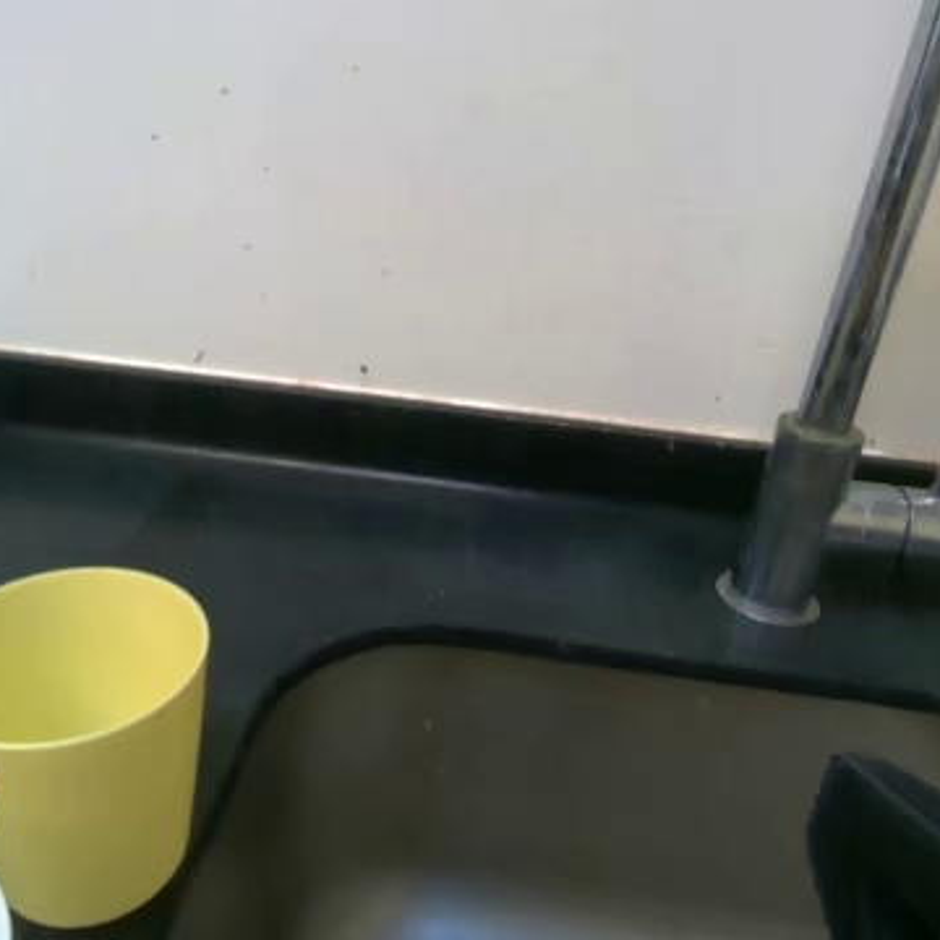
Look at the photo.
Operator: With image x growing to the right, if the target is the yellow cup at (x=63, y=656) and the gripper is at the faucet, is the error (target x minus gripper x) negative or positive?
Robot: negative
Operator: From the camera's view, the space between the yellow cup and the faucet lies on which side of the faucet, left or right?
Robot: left
